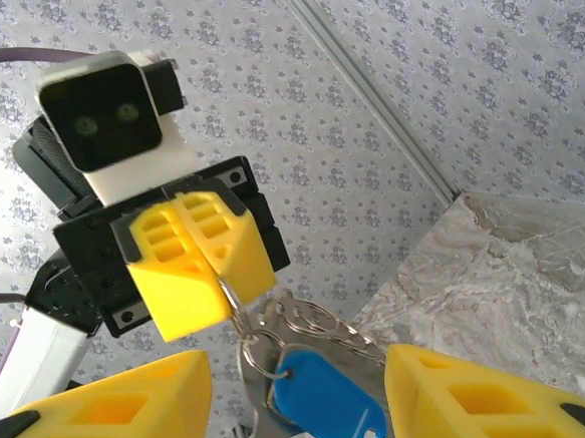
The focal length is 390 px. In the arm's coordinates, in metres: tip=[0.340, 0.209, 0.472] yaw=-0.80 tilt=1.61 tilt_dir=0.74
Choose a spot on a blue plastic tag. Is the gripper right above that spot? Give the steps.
Blue plastic tag: pixel (316, 397)
Going straight down, the gripper lands: below the picture
Error right in the picture ≈ -0.018 m
Error up in the picture ≈ 0.026 m
Picture right, in the arm's axes = (cos(yaw), sin(yaw)) = (cos(-0.80), sin(-0.80)) = (0.697, -0.717)
Picture up, in the arm's axes = (-sin(yaw), cos(yaw)) = (0.717, 0.697)
Move = error right × picture right + error up × picture up = -0.018 × (0.697, -0.717) + 0.026 × (0.717, 0.697) = (0.006, 0.031) m
Goal = tip + move = (0.340, 0.209) + (0.006, 0.031) = (0.346, 0.240) m
Length of the move = √(0.006² + 0.031²) = 0.032 m
Lined up (within 0.02 m)? 0.032 ≥ 0.02, so no
